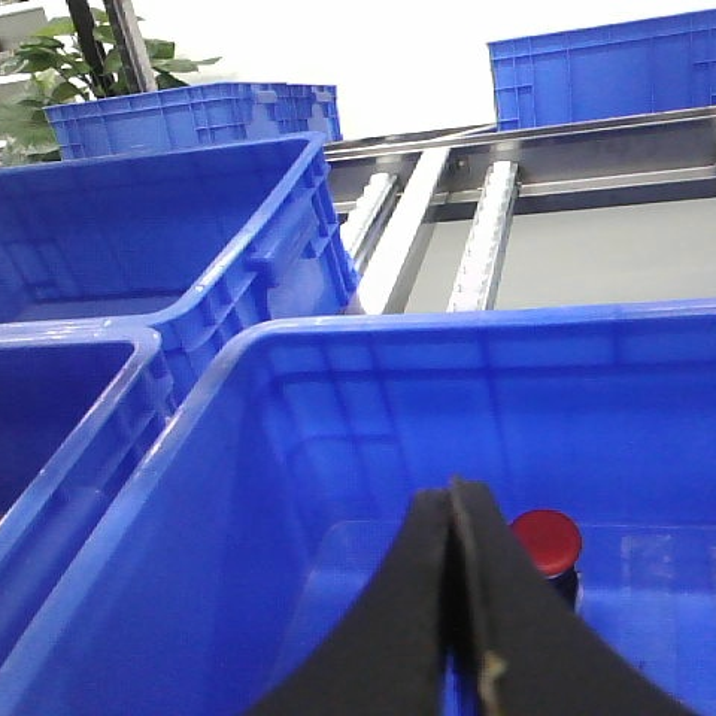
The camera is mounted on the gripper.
* **L/R of the red button @ (546, 533) w.r.t. gripper:** right
* **fingertip approach offset of the red button @ (546, 533) (centimeters):** 22
